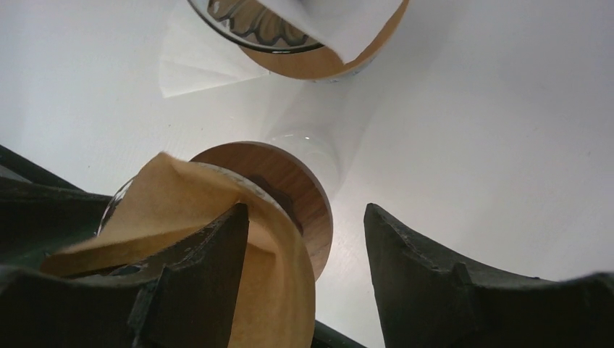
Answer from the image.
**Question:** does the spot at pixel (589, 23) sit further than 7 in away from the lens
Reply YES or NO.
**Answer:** YES.

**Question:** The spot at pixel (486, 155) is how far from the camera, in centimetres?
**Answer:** About 28.3 cm from the camera.

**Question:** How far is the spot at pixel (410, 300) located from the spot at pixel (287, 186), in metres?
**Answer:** Around 0.097 m, point to point.

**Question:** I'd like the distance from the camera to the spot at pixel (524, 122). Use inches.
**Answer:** Roughly 10.7 in from the viewpoint.

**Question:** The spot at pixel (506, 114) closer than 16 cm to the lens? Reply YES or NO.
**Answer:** NO.

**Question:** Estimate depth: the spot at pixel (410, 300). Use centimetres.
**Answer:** It's about 8.4 cm away.

